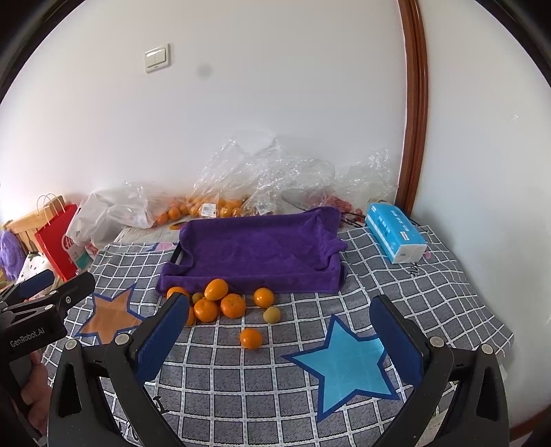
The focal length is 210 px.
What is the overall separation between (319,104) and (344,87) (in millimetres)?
98

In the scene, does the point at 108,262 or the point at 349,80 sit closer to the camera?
the point at 108,262

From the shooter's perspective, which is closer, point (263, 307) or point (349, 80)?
point (263, 307)

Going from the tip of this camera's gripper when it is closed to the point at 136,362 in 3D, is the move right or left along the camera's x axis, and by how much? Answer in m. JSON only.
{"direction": "left", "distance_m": 0.053}

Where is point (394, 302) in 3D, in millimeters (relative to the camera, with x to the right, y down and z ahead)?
(202, 121, 321)

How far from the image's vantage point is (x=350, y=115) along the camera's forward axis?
0.541 metres

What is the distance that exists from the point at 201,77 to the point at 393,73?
58.7 cm

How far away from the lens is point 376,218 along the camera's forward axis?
1.513 feet

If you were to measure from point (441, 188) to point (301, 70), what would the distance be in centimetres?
53.2

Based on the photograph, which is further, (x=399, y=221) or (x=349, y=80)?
(x=349, y=80)

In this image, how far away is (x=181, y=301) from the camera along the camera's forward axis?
0.097 meters

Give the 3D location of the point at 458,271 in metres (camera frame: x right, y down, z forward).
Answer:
(0.443, 0.093, 0.380)

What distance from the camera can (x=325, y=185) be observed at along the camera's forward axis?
1.604 ft

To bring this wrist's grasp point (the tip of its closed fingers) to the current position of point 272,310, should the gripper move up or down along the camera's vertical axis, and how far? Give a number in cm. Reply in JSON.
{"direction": "down", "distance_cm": 8.2}

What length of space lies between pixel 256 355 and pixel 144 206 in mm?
426

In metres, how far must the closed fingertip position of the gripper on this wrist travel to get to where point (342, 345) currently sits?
0.213

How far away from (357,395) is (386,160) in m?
0.573

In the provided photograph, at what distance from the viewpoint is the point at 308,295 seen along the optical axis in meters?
0.357

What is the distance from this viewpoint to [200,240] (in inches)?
19.47

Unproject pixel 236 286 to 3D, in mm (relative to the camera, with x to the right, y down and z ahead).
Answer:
(-76, 92, 355)

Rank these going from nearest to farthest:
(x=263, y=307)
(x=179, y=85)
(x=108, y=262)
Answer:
(x=263, y=307)
(x=108, y=262)
(x=179, y=85)

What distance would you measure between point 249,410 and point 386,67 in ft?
2.835

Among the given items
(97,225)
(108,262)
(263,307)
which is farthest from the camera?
(97,225)

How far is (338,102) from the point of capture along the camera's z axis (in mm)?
519

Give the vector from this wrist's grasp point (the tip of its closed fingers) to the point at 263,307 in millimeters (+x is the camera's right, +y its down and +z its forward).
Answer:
(-27, 85, 207)

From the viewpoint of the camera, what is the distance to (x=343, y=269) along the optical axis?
1.255ft

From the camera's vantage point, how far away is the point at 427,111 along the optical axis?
1.517ft
